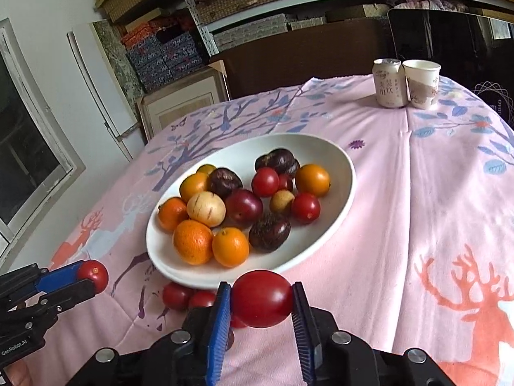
With depth measured from the camera, does `depth(the paper cup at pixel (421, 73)) > depth(the red tomato at pixel (261, 295))` hold?
=> Yes
If a person described the paper cup as being to the left of the red tomato at pixel (261, 295) here, did they make an error?
=> Yes
In a depth image where larger numbers mean farther from the camera, which would have the larger value, the red tomato at pixel (261, 295) or the paper cup?
=> The paper cup
Turn the picture a quarter turn clockwise: would the paper cup be above or below the pale yellow fruit at pixel (206, 207)?
=> Below
